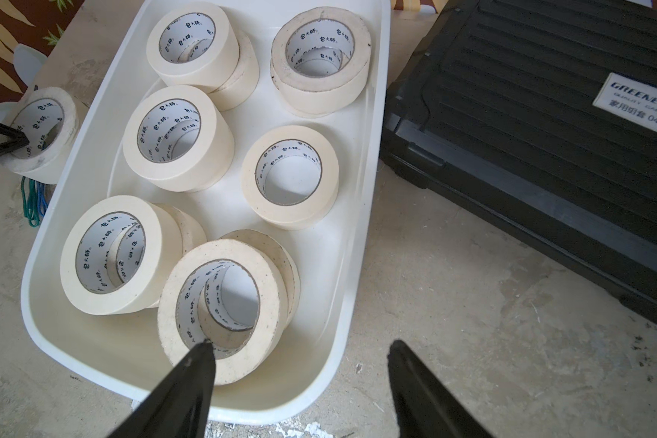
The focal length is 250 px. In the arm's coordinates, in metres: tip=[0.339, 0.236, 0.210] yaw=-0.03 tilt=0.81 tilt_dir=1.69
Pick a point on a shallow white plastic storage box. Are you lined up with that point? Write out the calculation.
Shallow white plastic storage box: at (107, 348)
Spot straight below the gripper: (324, 325)
Gap right in the picture ≈ -0.212 m
Gap up in the picture ≈ -0.022 m
Picture right, in the arm's axes = (cos(yaw), sin(yaw)) = (cos(-0.03), sin(-0.03)) = (1.000, -0.030)
Picture up, in the arm's axes = (-sin(yaw), cos(yaw)) = (0.030, 1.000)
Move = gap right × picture right + gap up × picture up = -0.212 × (1.000, -0.030) + (-0.022) × (0.030, 1.000) = (-0.213, -0.016) m
Target = tip + move = (0.339, 0.236) + (-0.213, -0.016) = (0.126, 0.220) m
Distance to move = √((-0.213)² + (-0.016)²) = 0.214 m
Lined up (within 0.02 m)? 0.214 ≥ 0.02, so no
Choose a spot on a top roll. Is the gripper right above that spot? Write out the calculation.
Top roll: at (322, 42)
Spot straight below the gripper: (324, 325)
Gap right in the picture ≈ 0.006 m
Gap up in the picture ≈ 0.325 m
Picture right, in the arm's axes = (cos(yaw), sin(yaw)) = (cos(-0.03), sin(-0.03)) = (1.000, -0.030)
Picture up, in the arm's axes = (-sin(yaw), cos(yaw)) = (0.030, 1.000)
Move = gap right × picture right + gap up × picture up = 0.006 × (1.000, -0.030) + 0.325 × (0.030, 1.000) = (0.016, 0.325) m
Target = tip + move = (0.339, 0.236) + (0.016, 0.325) = (0.355, 0.561) m
Distance to move = √(0.016² + 0.325²) = 0.325 m
Lined up (within 0.02 m)? 0.325 ≥ 0.02, so no
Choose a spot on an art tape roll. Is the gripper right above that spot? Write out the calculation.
Art tape roll: at (47, 115)
Spot straight below the gripper: (324, 325)
Gap right in the picture ≈ -0.361 m
Gap up in the picture ≈ 0.237 m
Picture right, in the arm's axes = (cos(yaw), sin(yaw)) = (cos(-0.03), sin(-0.03)) = (1.000, -0.030)
Picture up, in the arm's axes = (-sin(yaw), cos(yaw)) = (0.030, 1.000)
Move = gap right × picture right + gap up × picture up = -0.361 × (1.000, -0.030) + 0.237 × (0.030, 1.000) = (-0.354, 0.248) m
Target = tip + move = (0.339, 0.236) + (-0.354, 0.248) = (-0.015, 0.484) m
Distance to move = √((-0.354)² + 0.248²) = 0.432 m
Lined up (within 0.02 m)? 0.432 ≥ 0.02, so no
